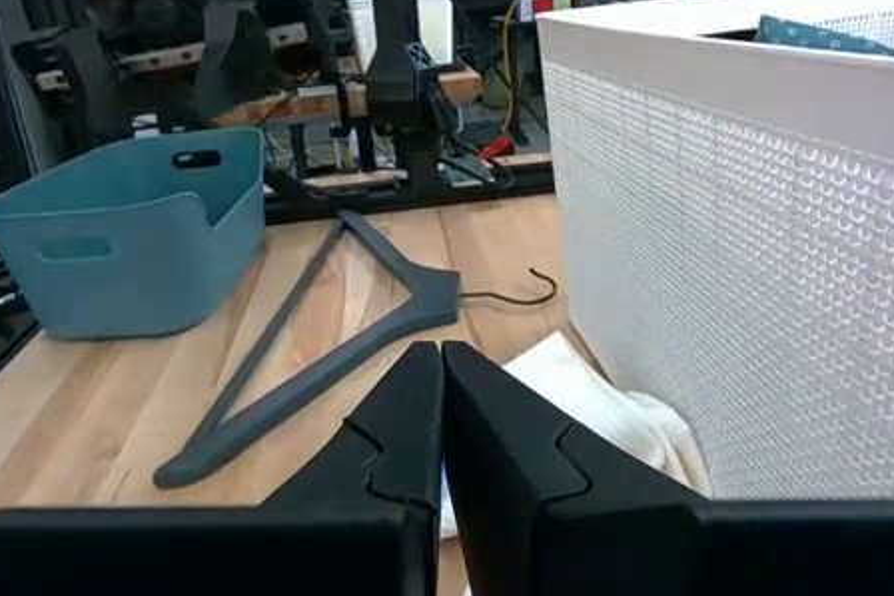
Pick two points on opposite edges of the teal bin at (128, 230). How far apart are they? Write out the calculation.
Actual span ≈ 25.3 cm
Edge pixels: (1, 252), (264, 223)
Apparent span = √((264 - 1)² + (252 - 223)²) = 265 px
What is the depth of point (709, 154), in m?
0.229
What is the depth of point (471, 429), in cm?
8.4
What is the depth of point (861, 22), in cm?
44.6
